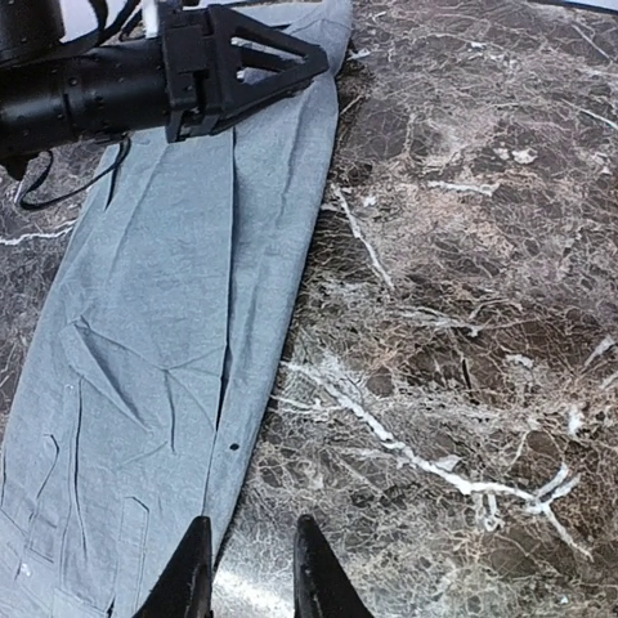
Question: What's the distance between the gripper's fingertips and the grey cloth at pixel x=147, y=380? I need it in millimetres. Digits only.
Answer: 218

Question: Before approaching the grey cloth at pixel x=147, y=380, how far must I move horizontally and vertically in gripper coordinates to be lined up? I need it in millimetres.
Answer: 73 left; 86 down

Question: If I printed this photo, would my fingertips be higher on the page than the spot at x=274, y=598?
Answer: yes

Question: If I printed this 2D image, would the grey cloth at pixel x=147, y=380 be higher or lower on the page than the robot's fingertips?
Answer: higher

